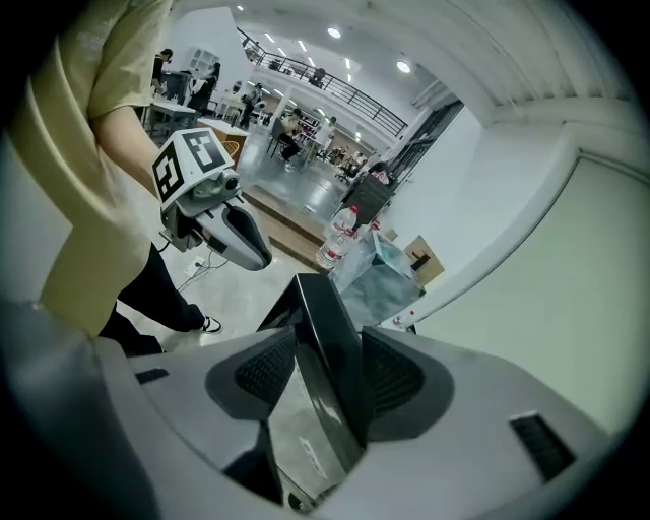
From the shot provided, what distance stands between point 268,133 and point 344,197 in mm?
3723

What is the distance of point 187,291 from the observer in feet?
2.78

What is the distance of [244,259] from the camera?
180 millimetres

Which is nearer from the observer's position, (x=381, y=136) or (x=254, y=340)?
(x=254, y=340)

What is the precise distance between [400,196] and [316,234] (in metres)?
1.69

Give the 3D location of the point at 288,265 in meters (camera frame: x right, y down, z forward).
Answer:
(-0.413, 0.119, 1.588)

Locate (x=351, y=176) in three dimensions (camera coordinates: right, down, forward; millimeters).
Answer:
(880, -2892, 5293)

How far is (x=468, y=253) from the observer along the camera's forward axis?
2.864ft

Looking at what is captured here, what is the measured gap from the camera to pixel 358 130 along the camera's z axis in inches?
194.75

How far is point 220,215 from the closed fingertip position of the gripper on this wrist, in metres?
0.18

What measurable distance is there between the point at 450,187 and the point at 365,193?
111.1cm

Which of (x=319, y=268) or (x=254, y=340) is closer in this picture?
(x=254, y=340)

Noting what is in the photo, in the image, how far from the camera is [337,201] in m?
3.37

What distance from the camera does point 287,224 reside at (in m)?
1.87

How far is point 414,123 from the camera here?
4156 millimetres

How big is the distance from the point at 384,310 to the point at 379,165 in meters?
4.90

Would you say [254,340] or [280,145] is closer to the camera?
[254,340]

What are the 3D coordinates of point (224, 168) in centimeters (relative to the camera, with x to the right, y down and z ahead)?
(-13.6, -11.4, 16.4)

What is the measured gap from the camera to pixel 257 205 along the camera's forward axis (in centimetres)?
177.5

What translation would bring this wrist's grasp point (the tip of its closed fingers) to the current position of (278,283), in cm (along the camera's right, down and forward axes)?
(-44.8, 22.0, 126.0)

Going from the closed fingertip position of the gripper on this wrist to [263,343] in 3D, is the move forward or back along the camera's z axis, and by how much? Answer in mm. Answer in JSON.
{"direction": "back", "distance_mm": 39}

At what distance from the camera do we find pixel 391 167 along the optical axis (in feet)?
15.37

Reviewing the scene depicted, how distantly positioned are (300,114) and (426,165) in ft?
8.61

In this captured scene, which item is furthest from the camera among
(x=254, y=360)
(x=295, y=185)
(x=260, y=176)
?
(x=295, y=185)

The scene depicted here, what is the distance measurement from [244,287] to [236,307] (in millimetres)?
180

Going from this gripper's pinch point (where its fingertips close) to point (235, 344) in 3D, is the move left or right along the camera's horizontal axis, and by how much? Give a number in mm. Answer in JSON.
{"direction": "left", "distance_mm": 37}

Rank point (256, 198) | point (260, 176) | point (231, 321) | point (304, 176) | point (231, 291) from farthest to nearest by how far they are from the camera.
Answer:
1. point (304, 176)
2. point (260, 176)
3. point (256, 198)
4. point (231, 291)
5. point (231, 321)
